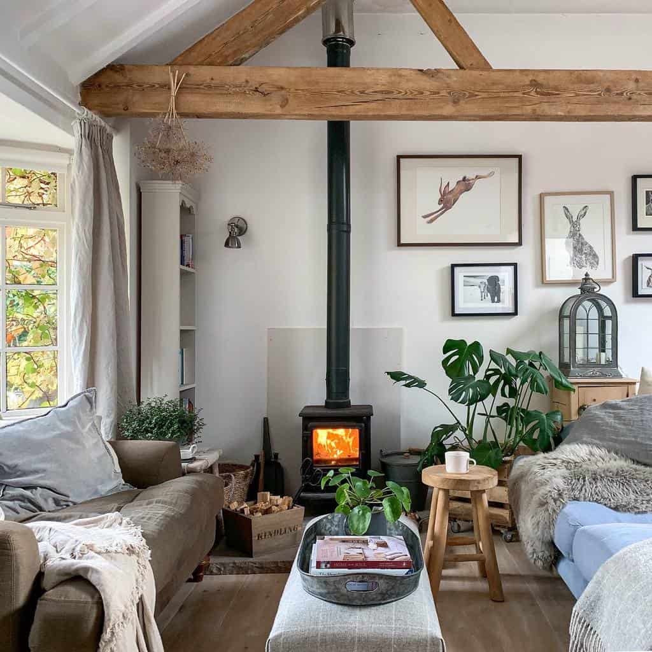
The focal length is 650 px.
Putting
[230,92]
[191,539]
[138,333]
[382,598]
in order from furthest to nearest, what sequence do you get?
[138,333], [230,92], [191,539], [382,598]

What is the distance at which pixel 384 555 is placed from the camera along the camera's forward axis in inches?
78.4

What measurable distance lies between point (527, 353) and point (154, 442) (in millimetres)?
2257

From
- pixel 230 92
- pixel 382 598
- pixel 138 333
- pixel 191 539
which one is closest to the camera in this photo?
pixel 382 598

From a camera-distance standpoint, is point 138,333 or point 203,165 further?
point 138,333

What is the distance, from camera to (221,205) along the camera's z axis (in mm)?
4434

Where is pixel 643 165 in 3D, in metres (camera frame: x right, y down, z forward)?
(2.15, -1.08, 4.39)

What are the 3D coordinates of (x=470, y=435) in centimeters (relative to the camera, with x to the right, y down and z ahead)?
(87, 66, 392)

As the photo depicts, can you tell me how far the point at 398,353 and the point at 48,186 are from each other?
2.41m

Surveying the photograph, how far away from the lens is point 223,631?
255 cm

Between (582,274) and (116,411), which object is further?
(582,274)

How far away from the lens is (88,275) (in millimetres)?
3320

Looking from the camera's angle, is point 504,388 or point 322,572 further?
point 504,388

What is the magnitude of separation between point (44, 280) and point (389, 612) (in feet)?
9.33

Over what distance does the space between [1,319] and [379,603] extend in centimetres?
272

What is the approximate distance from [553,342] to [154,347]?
103 inches

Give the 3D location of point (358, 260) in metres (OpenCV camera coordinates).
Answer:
(0.22, -0.45, 4.43)

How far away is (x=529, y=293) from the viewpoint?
4395 millimetres

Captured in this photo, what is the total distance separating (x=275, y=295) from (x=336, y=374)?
735 mm

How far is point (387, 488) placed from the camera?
93.0 inches

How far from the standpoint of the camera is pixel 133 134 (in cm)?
405

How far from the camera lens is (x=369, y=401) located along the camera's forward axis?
4418 millimetres

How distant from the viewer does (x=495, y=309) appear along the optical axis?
4.38 meters
